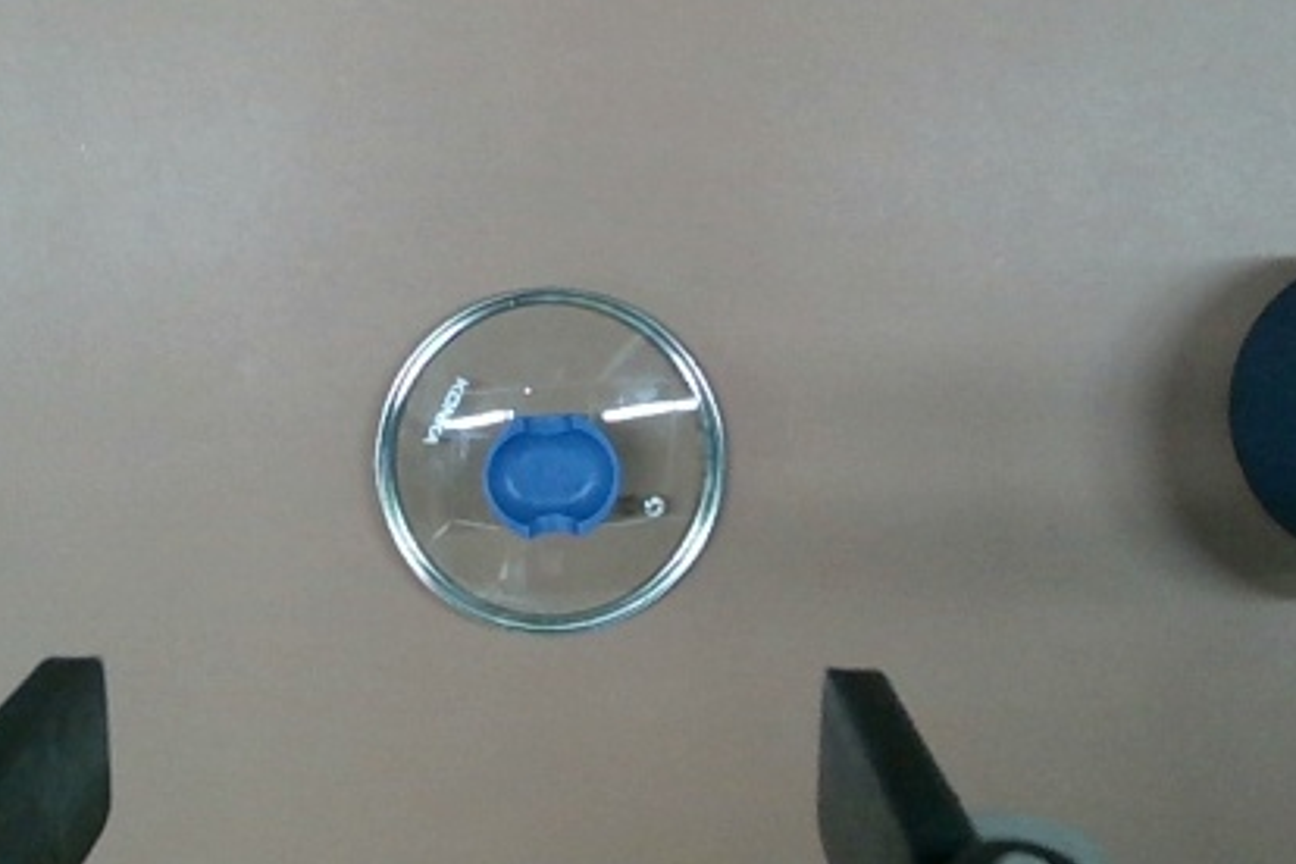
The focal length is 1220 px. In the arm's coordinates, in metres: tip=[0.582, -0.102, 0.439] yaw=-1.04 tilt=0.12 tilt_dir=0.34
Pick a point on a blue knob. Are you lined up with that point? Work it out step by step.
Blue knob: at (549, 471)
Spot straight below the gripper: (503, 442)
Error right in the picture ≈ 0.020 m
Error up in the picture ≈ -0.013 m
Picture right, in the arm's axes = (cos(yaw), sin(yaw)) = (cos(-1.04), sin(-1.04)) = (0.506, -0.862)
Picture up, in the arm's axes = (-sin(yaw), cos(yaw)) = (0.862, 0.506)
Move = error right × picture right + error up × picture up = 0.020 × (0.506, -0.862) + (-0.013) × (0.862, 0.506) = (-0.001, -0.024) m
New position = tip + move = (0.582, -0.102) + (-0.001, -0.024) = (0.581, -0.126) m
Distance to move = √((-0.001)² + (-0.024)²) = 0.024 m
Lined up (within 0.02 m)? 0.024 ≥ 0.02, so no
